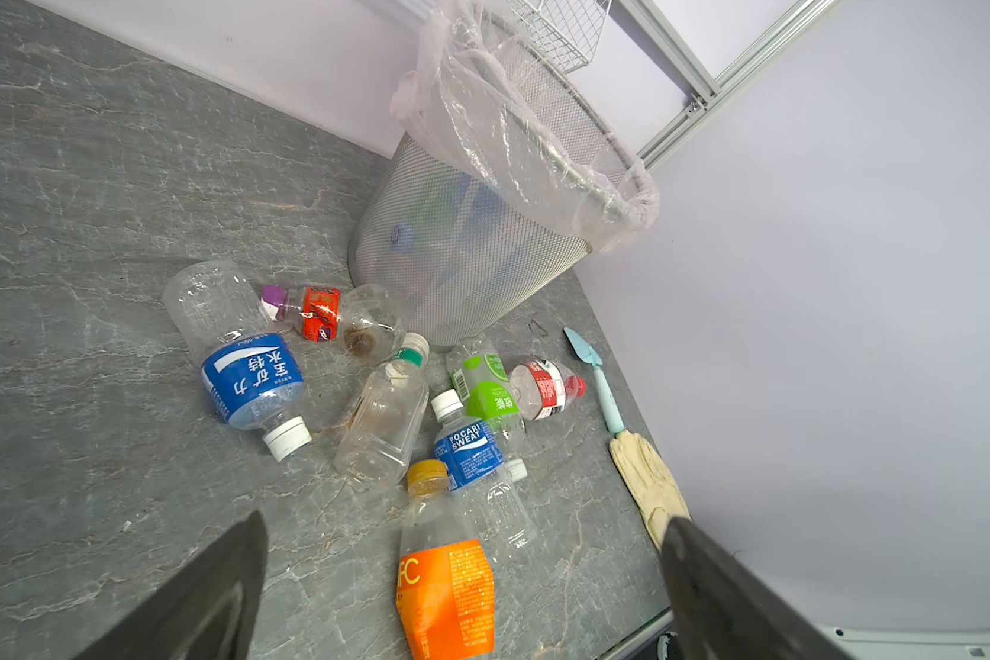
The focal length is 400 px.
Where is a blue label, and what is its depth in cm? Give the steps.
Pixel: (467, 450)
Endpoints: (446, 465), (495, 442)
Span in pixels = √((495 - 446)² + (465 - 442)²) = 54 px
True span ≈ 5.6 cm
Depth = focal length × true span / span in pixels = 400 × 5.6 / 54 = 41.5 cm
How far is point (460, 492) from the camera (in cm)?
40.5
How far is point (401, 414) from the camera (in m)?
0.38
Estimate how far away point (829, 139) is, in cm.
67.6
